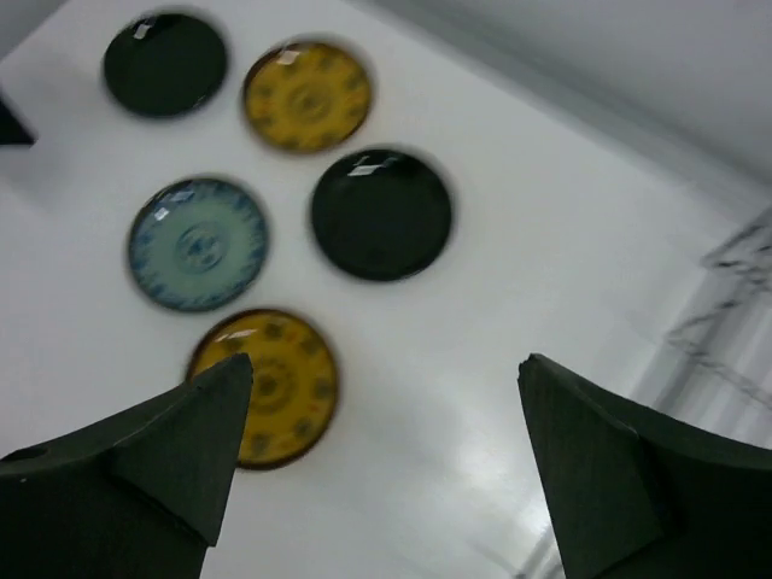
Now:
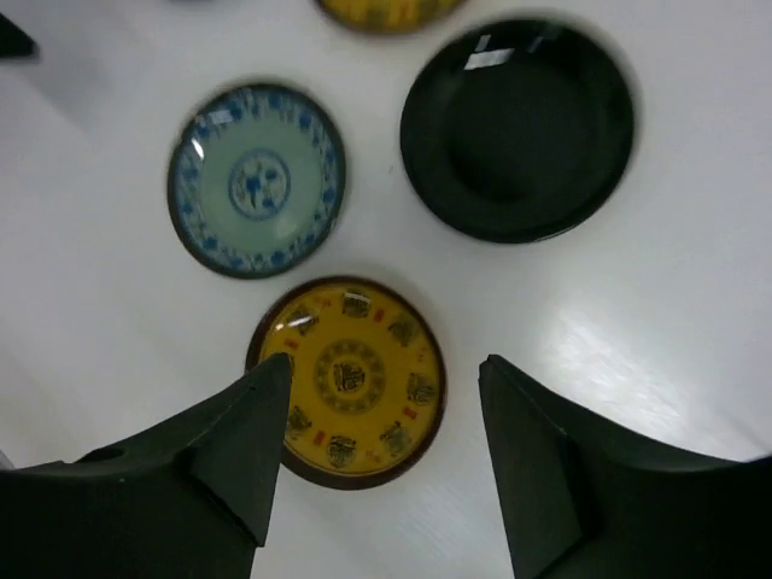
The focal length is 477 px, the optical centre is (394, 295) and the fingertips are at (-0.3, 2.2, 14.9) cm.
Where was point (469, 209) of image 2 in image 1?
[356, 260]
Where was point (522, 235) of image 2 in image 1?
[391, 276]
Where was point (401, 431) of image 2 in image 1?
[307, 423]
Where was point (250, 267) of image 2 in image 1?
[190, 305]
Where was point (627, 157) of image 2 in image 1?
[449, 229]
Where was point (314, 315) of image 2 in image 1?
[241, 339]
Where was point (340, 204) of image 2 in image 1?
[263, 259]
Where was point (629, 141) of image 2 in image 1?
[449, 221]
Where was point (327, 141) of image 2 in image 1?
[256, 218]
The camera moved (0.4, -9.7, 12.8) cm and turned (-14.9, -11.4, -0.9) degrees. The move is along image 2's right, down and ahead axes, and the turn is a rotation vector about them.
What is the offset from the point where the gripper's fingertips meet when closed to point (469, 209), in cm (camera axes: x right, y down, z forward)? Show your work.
Same point in image 1: (356, 260)
Lens distortion: small
Without the rotation = (356, 260) rotated by (14.9, 11.4, 0.9) degrees = (454, 129)
Shift in y = 129 - 209 = -80 px
Pixels from centre = 129 - 295 = -166 px
Depth = (focal length * move down - pixels from centre * move ahead) / shift = (477 * (-9.7) - (-166) * 12.8) / (-80) = (-4626.9 - (-2124.8)) / (-80) = -2502.1 / (-80) = 31.3 cm
Right of the camera = (x - centre x) * depth / focal length = (469 - 394) * 31.3 / 477 = 4.9 cm
Down from the camera = (y - centre y) * depth / focal length = (209 - 295) * 31.3 / 477 = -5.6 cm
From the fingertips = (right, down, depth) - fingertips = (4.9, -5.6, 31.3) - (-0.3, 2.2, 14.9) = (5.2, -7.8, 16.4) cm
Would the fingertips close on that exact spot? no
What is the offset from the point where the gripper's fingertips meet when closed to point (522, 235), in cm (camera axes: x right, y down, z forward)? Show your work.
Same point in image 1: (391, 276)
Lens distortion: small
Without the rotation = (391, 276) rotated by (14.9, 11.4, 0.9) degrees = (491, 146)
Shift in y = 146 - 235 = -89 px
Pixels from centre = 146 - 295 = -149 px
Depth = (focal length * move down - pixels from centre * move ahead) / shift = (477 * (-9.7) - (-149) * 12.8) / (-89) = (-4626.9 - (-1907.2)) / (-89) = -2719.7 / (-89) = 30.6 cm
Right of the camera = (x - centre x) * depth / focal length = (522 - 394) * 30.6 / 477 = 8.2 cm
Down from the camera = (y - centre y) * depth / focal length = (235 - 295) * 30.6 / 477 = -3.8 cm
From the fingertips = (right, down, depth) - fingertips = (8.2, -3.8, 30.6) - (-0.3, 2.2, 14.9) = (8.5, -6.0, 15.7) cm
Would the fingertips close on that exact spot? no
